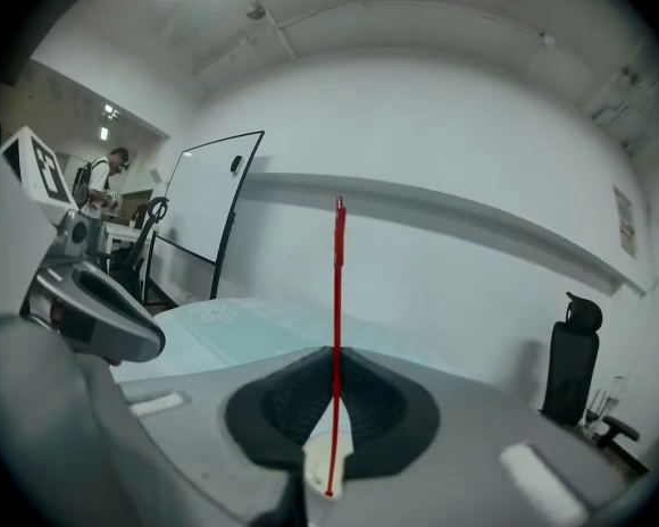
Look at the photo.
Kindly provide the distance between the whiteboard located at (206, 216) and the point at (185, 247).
About 0.303 meters.
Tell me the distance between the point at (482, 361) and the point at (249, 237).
About 1.793 meters.
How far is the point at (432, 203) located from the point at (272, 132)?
About 1.292 meters.
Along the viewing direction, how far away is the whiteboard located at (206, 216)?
About 1.013 meters.
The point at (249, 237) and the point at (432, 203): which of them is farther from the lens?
The point at (249, 237).
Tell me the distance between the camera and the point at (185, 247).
About 1.066 meters.
